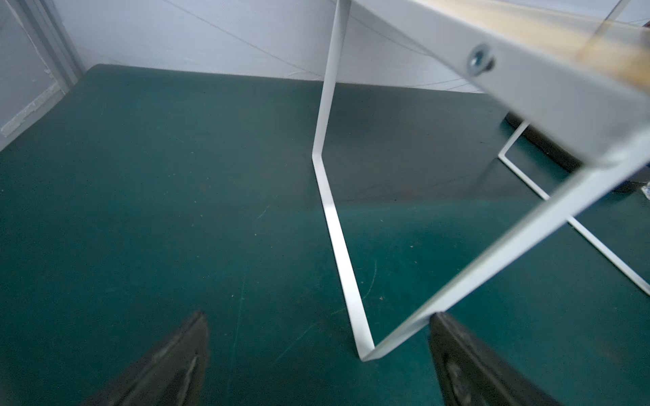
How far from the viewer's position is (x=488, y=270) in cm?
8.4

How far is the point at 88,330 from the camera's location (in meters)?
0.138

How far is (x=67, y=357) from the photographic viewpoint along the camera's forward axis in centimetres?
12.9

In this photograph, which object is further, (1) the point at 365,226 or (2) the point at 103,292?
(1) the point at 365,226

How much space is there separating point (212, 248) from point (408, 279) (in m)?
0.163

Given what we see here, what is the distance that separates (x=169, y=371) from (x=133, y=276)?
12.4cm

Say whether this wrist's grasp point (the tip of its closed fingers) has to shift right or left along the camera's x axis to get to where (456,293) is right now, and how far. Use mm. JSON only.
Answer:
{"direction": "right", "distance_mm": 55}

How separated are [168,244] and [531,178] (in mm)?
433

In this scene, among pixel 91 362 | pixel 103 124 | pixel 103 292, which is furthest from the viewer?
pixel 103 124

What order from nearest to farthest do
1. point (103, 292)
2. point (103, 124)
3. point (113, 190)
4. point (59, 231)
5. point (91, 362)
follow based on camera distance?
point (91, 362)
point (103, 292)
point (59, 231)
point (113, 190)
point (103, 124)

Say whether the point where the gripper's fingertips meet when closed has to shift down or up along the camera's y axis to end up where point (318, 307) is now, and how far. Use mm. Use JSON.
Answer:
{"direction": "down", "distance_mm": 24}

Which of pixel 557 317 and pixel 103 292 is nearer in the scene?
pixel 103 292

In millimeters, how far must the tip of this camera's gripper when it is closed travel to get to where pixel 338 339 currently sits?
71

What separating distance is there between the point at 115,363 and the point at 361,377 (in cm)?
14.4

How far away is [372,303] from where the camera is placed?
171 mm

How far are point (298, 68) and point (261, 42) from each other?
0.072m

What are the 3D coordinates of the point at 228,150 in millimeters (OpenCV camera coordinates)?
(-110, -53, 267)

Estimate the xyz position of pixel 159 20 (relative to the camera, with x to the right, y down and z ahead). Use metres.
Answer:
(-0.238, -0.242, 0.330)

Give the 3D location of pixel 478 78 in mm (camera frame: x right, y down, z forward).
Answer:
(46, -33, 68)

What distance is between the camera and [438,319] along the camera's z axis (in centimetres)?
9.0

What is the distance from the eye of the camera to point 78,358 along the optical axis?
129mm

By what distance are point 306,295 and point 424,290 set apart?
95mm

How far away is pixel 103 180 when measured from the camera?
8.45 inches

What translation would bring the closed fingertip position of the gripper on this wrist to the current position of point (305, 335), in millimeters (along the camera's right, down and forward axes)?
(-11, 36, 57)

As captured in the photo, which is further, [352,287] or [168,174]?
[168,174]

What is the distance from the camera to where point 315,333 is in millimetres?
154

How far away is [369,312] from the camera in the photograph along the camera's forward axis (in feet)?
0.547
